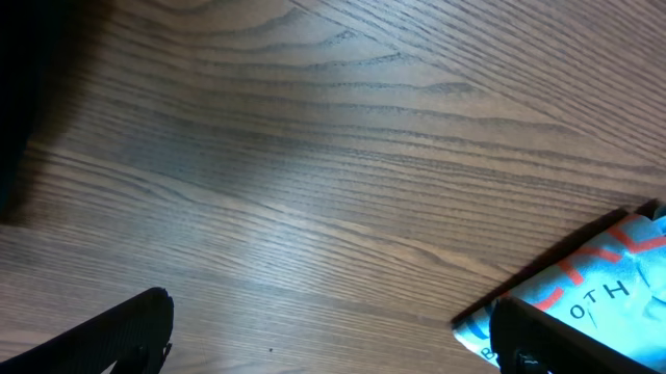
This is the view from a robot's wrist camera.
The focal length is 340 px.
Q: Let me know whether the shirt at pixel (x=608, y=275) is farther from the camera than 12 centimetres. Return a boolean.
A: True
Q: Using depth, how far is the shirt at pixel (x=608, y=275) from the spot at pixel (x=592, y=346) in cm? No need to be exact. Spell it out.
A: Twenty-five centimetres
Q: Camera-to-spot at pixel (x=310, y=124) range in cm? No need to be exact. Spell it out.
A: Twenty-one centimetres
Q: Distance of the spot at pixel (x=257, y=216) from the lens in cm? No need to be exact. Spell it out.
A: Twenty-four centimetres
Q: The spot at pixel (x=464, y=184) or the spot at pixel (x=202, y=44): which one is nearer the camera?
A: The spot at pixel (x=202, y=44)
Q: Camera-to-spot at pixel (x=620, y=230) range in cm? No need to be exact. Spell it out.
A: Twenty-six centimetres
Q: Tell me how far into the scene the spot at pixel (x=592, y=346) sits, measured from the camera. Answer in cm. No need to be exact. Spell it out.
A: Six centimetres
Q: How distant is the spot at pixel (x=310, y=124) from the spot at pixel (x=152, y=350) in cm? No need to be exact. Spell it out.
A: Fifteen centimetres
